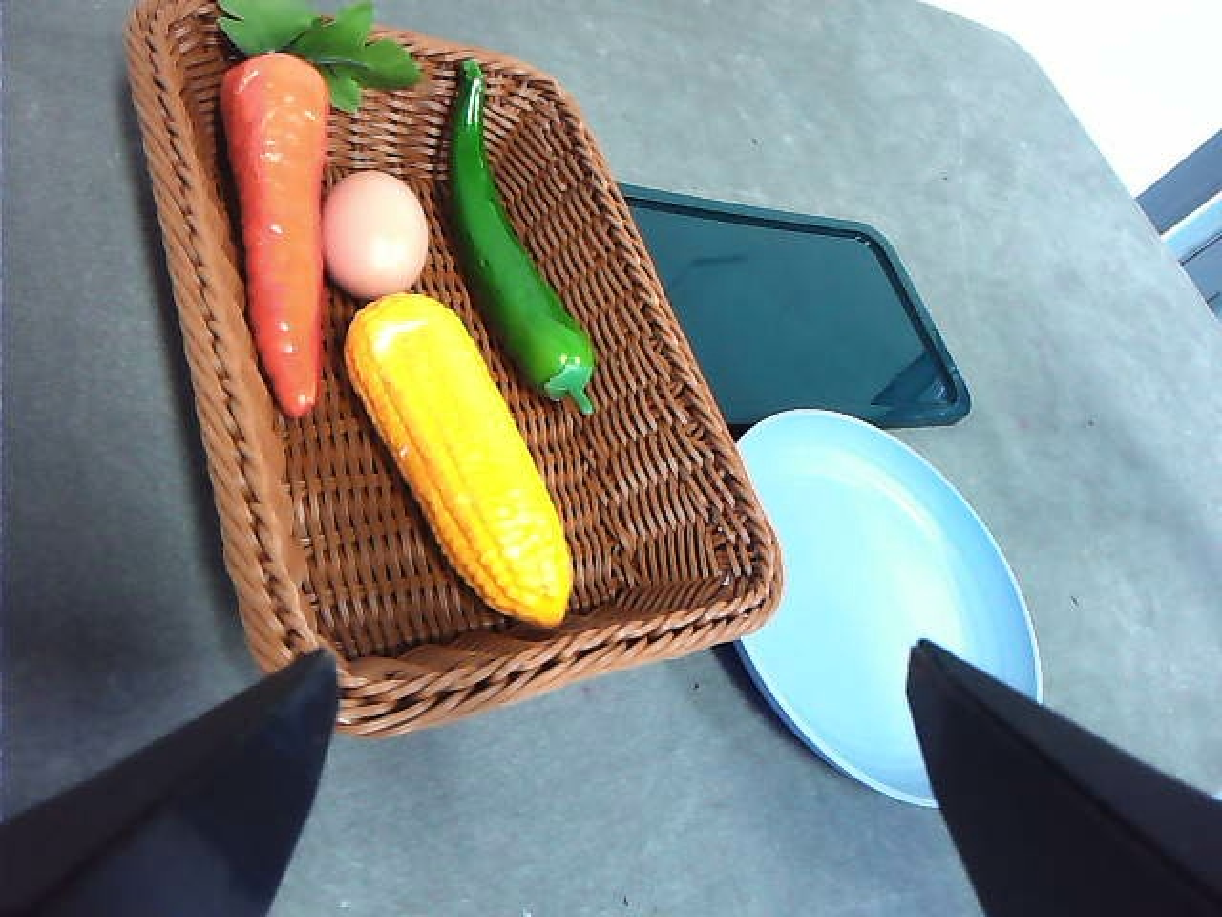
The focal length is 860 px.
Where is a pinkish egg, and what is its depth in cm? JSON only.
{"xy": [377, 230], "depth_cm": 34.5}
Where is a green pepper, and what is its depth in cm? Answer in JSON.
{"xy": [510, 277], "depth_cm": 38.4}
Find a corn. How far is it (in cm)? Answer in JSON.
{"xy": [461, 457], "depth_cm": 30.3}
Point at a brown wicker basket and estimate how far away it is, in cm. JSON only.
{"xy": [659, 575], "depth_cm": 35.8}
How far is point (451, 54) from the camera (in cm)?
40.2
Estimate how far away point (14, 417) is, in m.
0.291
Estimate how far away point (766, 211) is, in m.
0.578
